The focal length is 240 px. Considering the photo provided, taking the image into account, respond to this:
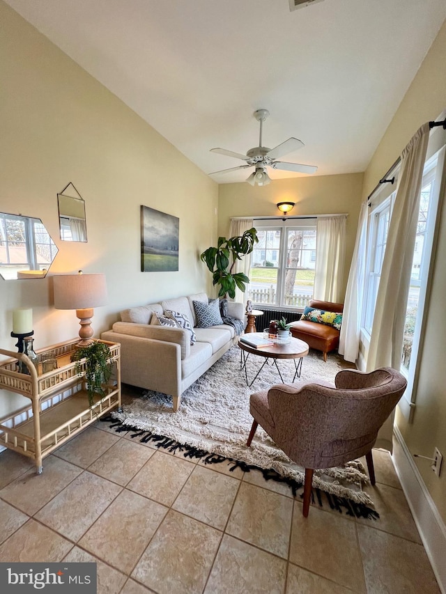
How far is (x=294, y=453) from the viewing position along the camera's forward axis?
135 cm

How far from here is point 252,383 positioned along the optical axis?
279 centimetres

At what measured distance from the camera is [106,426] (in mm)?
2029

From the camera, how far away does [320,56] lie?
1.88 metres

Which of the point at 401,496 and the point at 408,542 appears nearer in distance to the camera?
the point at 408,542

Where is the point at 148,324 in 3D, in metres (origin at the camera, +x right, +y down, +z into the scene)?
(-0.84, 0.30, 2.73)

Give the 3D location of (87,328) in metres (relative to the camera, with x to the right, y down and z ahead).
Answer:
(-1.19, 0.27, 2.13)

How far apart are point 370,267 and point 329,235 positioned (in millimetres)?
1026

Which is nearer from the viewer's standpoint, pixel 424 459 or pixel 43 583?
pixel 43 583

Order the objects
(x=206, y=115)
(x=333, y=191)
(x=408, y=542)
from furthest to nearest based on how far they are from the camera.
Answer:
(x=333, y=191) → (x=206, y=115) → (x=408, y=542)

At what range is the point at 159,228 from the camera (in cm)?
327

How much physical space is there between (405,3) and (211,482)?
10.5 ft

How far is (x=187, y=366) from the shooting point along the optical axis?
2322 millimetres

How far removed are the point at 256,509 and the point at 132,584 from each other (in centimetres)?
67

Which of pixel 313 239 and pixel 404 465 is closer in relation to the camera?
pixel 404 465

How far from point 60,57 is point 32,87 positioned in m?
0.41

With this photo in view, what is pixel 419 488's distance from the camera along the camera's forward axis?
135 cm

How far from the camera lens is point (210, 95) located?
2346 millimetres

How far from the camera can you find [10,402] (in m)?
1.77

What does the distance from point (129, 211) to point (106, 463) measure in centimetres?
241

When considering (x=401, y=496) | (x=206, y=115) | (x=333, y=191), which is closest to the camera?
(x=401, y=496)

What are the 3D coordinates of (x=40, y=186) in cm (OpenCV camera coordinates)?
(-141, -85, 188)

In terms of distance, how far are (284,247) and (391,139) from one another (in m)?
2.32
